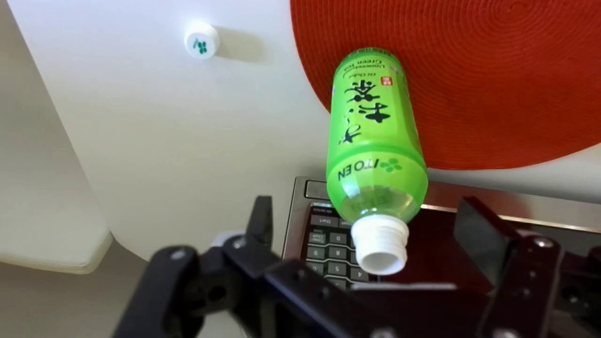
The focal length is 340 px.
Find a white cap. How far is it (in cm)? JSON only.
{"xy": [202, 42], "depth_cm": 32.5}
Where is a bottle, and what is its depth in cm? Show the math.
Pixel: (375, 122)
Endpoints: (327, 161), (425, 161)
Size in pixels = 425 - 327 = 98 px
Actual size: about 6.3 cm
Distance from the camera = focal length * actual size / size in pixels = 340 * 6.3 / 98 = 21.9 cm
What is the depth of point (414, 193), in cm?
20.6
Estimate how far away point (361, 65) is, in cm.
29.0
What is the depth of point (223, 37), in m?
0.330
